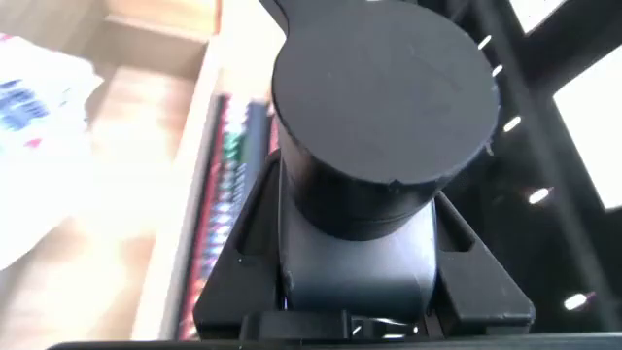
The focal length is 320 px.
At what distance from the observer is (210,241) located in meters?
0.521

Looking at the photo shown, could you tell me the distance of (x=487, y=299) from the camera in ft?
0.223

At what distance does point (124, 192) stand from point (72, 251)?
0.144 metres

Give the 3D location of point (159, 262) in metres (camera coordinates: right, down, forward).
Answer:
(-0.196, 0.119, 0.418)

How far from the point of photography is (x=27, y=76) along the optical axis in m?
0.402

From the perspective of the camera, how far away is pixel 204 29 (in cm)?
73.7

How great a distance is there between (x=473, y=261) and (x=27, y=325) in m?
0.660

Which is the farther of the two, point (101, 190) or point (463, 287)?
point (101, 190)

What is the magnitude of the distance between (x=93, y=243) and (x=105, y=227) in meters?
0.035

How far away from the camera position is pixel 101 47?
29.89 inches

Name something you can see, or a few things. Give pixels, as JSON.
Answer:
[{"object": "black cap", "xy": [384, 107]}]

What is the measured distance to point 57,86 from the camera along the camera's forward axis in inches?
16.80

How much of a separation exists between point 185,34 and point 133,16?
112 millimetres

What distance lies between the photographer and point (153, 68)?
0.814 metres

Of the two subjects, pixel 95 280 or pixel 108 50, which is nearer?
pixel 95 280

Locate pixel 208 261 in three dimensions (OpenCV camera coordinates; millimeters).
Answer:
(-157, 138, 499)

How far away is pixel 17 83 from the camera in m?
0.403

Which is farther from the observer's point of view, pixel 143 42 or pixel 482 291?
pixel 143 42
